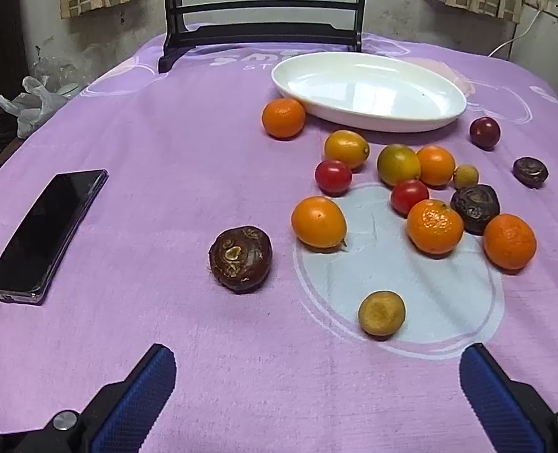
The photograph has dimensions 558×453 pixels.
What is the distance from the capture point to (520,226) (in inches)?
8.45

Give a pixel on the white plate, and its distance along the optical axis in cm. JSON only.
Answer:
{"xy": [370, 92], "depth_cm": 44.5}

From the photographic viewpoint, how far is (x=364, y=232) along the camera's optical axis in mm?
259

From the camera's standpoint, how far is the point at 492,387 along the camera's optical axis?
75mm

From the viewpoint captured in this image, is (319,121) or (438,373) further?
(319,121)

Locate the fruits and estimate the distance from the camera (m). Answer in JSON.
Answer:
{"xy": [434, 226], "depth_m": 0.227}

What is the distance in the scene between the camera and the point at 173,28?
1.837 feet

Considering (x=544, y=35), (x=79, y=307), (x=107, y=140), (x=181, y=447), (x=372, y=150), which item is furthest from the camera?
(x=544, y=35)

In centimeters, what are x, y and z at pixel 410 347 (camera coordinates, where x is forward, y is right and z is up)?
(18.6, 7.8, -7.2)

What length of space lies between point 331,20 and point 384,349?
1.208m

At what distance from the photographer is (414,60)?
0.555 metres

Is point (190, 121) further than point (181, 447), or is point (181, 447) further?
point (190, 121)

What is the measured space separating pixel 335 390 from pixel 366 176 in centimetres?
20.1

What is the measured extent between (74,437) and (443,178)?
317 millimetres

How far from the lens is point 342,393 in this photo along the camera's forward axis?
0.556 ft

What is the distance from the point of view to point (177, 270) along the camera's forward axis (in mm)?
236

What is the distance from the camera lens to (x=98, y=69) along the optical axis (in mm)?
1215

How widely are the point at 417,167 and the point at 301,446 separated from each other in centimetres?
23.6

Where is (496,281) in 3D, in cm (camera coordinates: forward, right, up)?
(21.8, 16.1, -3.9)
